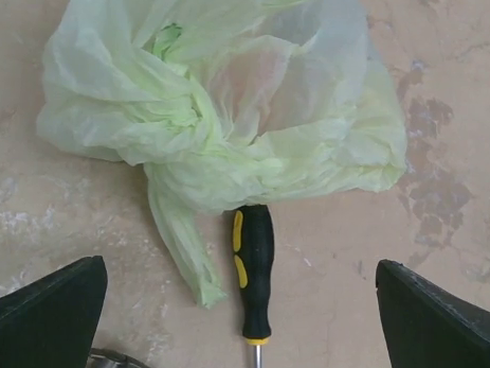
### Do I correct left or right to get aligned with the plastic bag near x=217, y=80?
Left

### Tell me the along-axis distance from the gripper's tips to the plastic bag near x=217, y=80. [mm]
Roughly 144 mm

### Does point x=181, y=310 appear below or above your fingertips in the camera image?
Below

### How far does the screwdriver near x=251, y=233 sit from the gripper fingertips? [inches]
Roughly 6.7 in

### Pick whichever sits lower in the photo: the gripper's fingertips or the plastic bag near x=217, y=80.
The gripper's fingertips

